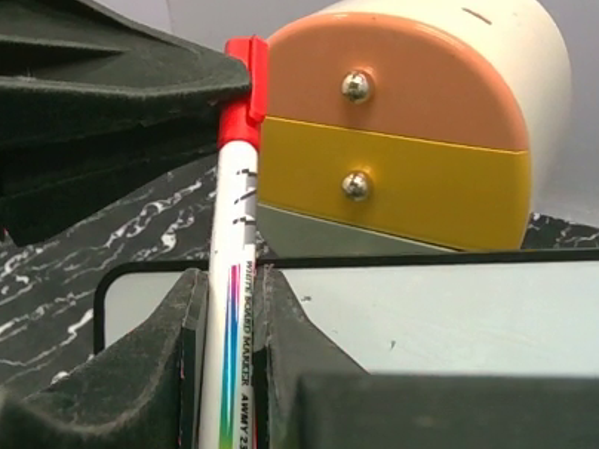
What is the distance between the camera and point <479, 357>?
281 mm

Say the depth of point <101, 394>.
75 mm

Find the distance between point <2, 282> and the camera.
630 mm

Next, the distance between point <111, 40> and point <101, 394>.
124 mm

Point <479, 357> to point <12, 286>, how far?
496 mm

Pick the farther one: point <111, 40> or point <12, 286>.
point <12, 286>

